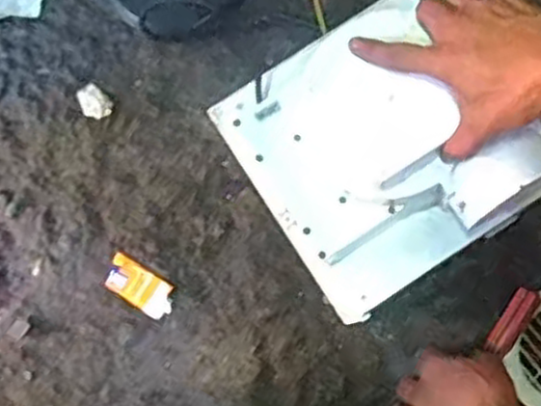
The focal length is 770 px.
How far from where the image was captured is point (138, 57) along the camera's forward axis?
834 mm

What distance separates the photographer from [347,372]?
731 millimetres

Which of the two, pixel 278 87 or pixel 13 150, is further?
pixel 13 150

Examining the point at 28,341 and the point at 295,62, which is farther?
the point at 28,341

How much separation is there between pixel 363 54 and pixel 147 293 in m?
0.333

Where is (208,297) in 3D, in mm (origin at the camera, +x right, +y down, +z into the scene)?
(-58, 93, 779)

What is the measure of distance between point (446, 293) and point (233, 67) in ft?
1.040

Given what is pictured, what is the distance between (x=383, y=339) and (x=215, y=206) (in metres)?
0.211

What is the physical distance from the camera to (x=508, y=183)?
592 millimetres

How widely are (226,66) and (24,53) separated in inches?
8.19

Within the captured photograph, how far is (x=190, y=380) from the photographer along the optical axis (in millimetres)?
761

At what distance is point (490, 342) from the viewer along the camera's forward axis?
0.681m

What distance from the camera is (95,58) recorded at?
841 mm

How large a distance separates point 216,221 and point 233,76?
0.152 meters

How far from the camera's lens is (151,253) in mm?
791

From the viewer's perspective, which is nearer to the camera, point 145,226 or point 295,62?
point 295,62

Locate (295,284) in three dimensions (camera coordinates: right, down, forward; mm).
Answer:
(26, 80, 758)

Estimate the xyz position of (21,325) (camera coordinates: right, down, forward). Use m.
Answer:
(-0.235, 0.119, 0.797)

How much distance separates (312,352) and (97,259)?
23.2 cm

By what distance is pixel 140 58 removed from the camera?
83.4 centimetres

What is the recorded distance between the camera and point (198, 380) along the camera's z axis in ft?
2.494
